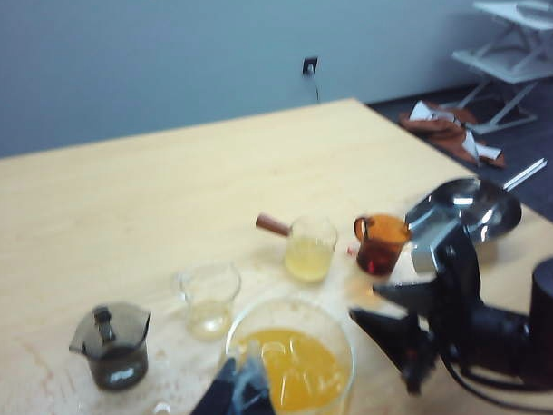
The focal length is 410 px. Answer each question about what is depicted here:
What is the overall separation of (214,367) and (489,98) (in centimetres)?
358.5

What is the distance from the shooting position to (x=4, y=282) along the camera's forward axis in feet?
1.499

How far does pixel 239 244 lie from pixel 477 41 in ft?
10.315

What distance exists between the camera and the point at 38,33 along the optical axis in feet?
4.962

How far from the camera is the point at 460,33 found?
286.3 cm

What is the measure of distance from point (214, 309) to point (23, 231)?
271mm

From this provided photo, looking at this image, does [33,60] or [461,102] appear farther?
[461,102]

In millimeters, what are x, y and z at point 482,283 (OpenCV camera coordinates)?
(271, 100, 542)

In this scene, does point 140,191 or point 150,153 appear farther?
point 150,153

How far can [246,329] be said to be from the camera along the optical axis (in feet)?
0.736

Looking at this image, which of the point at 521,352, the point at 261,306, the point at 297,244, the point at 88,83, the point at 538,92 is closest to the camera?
the point at 261,306

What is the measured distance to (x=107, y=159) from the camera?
668 millimetres

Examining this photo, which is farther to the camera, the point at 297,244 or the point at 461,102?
the point at 461,102

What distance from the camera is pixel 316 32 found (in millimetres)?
2225

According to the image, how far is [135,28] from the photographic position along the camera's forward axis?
168.9cm

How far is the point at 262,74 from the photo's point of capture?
2.178 m

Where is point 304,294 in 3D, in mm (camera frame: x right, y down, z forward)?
(33, 105, 493)

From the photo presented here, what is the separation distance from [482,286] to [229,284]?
0.329 m

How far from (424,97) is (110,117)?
7.617ft

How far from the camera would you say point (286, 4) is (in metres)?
2.021

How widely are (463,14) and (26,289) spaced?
10.157 feet

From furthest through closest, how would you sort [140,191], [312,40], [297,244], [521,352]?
[312,40]
[140,191]
[297,244]
[521,352]

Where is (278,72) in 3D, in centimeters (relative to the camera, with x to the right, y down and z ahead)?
(1.2, -73.3, 223.9)
